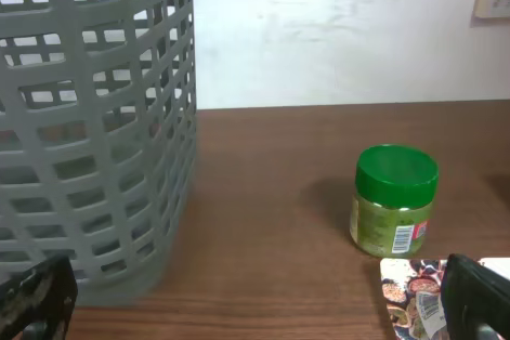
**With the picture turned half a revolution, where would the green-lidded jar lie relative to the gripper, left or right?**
left

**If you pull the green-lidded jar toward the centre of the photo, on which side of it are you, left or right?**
left

